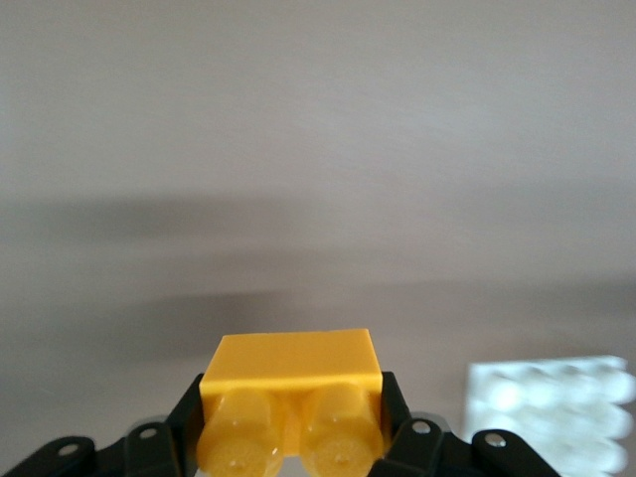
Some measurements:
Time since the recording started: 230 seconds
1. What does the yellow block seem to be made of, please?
It seems to be made of shiny plastic.
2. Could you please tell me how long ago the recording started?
230 seconds ago
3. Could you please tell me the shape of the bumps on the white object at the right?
The bumps on the white object are round.
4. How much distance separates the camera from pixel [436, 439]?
Roughly 106 mm.
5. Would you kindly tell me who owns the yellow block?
I'm sorry, but I can't tell from the photo who owns it.
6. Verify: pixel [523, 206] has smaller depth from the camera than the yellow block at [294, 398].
no
